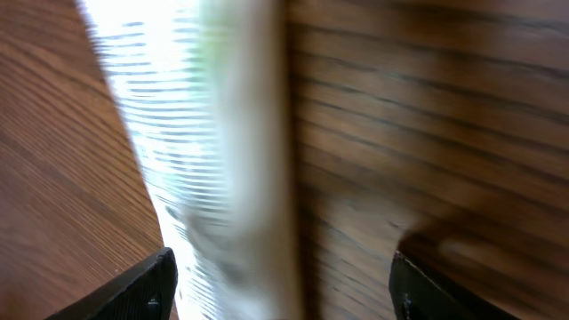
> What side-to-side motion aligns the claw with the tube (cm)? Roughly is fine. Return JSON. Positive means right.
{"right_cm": -3}
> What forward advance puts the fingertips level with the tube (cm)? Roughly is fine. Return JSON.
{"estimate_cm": 3}
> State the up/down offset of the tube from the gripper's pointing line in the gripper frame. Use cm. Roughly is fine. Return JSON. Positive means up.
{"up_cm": 6}
